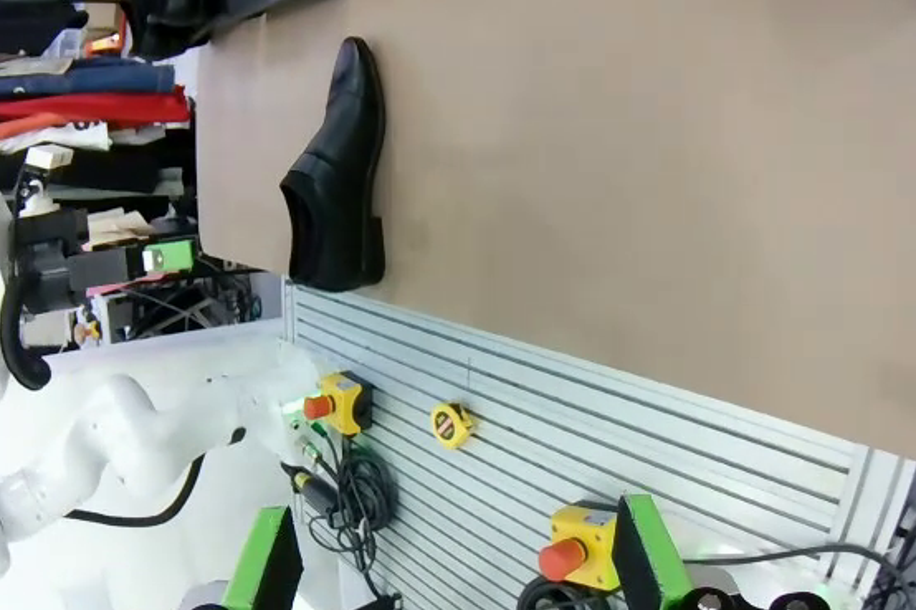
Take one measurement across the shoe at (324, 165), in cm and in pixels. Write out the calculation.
Actual size ~ 8.6 cm
Edges: (293, 165), (376, 165)
Size in the image = 376 - 293 = 83 px
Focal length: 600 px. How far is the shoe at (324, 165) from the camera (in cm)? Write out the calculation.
Distance from the camera = focal length * actual size / size in the image = 600 * 8.6 / 83 = 62.2 cm
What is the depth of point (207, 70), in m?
0.950
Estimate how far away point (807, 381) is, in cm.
33.3
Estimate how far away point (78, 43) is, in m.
4.121
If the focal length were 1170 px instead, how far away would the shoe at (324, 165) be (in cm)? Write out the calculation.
Distance from the camera = focal length * actual size / size in the image = 1170 * 8.6 / 83 = 121.2 cm
